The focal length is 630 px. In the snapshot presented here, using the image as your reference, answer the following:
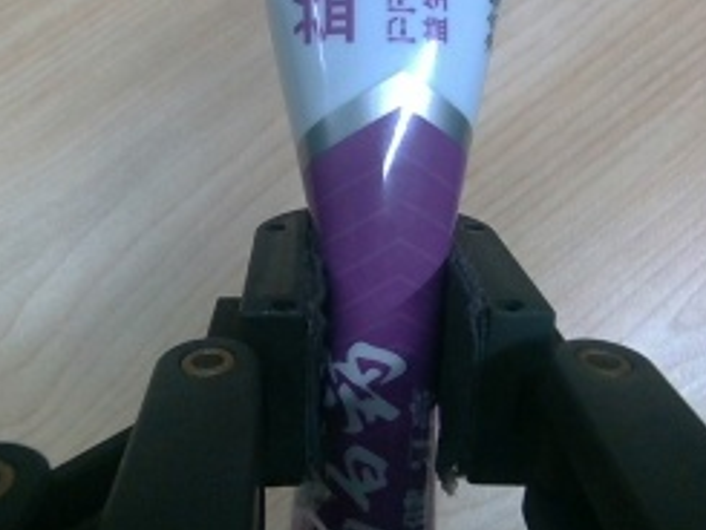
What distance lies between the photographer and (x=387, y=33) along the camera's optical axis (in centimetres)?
7.9

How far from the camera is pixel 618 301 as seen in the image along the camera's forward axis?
0.628 feet

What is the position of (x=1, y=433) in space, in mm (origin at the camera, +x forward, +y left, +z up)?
(182, 106, -51)

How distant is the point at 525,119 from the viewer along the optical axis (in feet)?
0.651

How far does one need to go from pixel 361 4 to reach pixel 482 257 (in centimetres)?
3.9

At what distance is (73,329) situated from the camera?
0.613 ft

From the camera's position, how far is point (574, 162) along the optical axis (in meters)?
0.197

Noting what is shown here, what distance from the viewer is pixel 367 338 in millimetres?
90

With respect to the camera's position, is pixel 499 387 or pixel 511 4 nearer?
pixel 499 387

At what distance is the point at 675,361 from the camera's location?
0.622 feet

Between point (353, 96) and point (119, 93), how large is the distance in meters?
0.142

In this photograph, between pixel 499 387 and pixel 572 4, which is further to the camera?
pixel 572 4

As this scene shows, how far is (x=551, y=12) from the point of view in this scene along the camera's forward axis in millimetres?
203

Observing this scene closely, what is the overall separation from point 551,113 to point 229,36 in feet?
0.349

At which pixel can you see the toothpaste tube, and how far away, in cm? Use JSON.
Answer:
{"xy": [387, 205], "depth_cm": 8.5}

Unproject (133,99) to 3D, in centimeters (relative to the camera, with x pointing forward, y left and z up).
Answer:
(19.7, 7.1, 5.4)

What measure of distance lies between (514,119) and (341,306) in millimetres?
131

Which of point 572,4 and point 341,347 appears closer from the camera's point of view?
point 341,347
